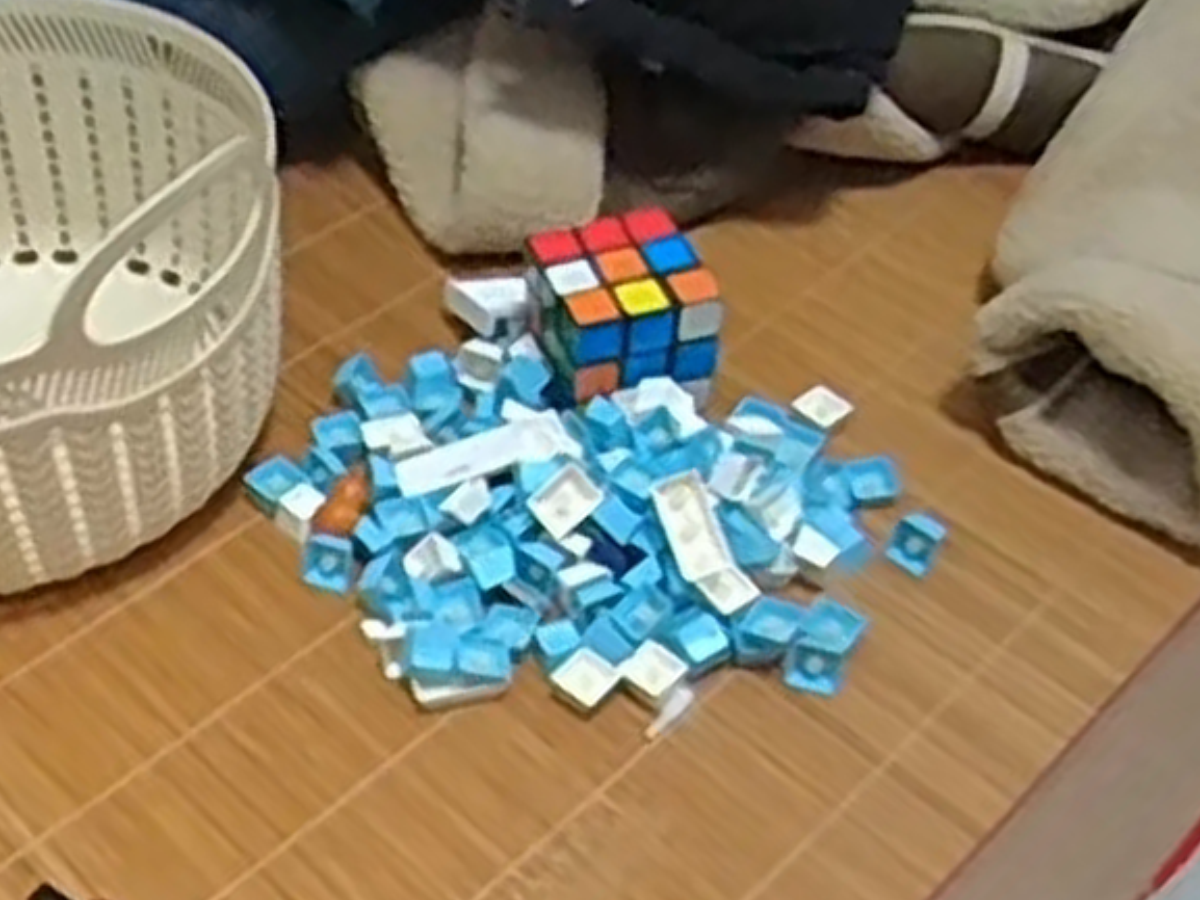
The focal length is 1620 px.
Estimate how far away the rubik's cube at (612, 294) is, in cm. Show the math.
Edge pixels: (532, 305), (722, 305)
Actual size ≈ 7.5 cm
Size in pixels = 722 - 532 = 190 px
Distance from the camera = focal length · actual size / size in pixels = 1620 · 7.5 / 190 = 63.9 cm
